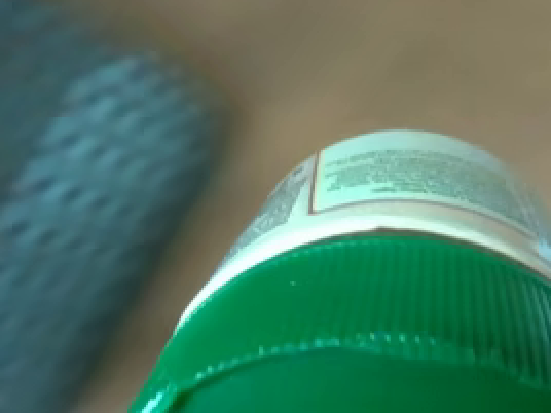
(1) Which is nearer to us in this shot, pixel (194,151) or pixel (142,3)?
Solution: pixel (194,151)
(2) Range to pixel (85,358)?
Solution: 61.2 centimeters
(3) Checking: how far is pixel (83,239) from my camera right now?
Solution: 55.3 centimeters
